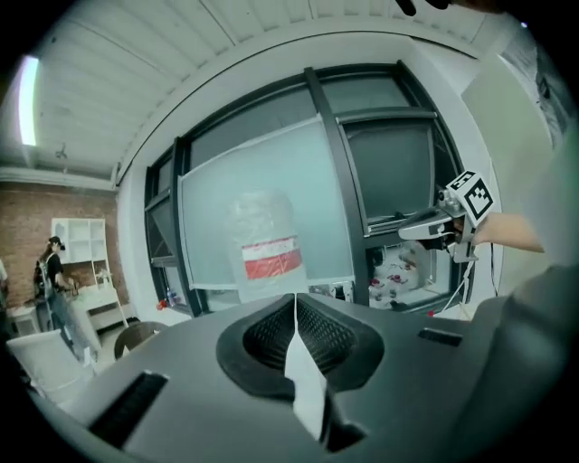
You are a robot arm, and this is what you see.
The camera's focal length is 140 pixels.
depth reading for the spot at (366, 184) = 37.3 in
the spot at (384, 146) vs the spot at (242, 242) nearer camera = the spot at (242, 242)
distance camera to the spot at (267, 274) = 14.5 in
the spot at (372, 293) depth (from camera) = 44.9 in
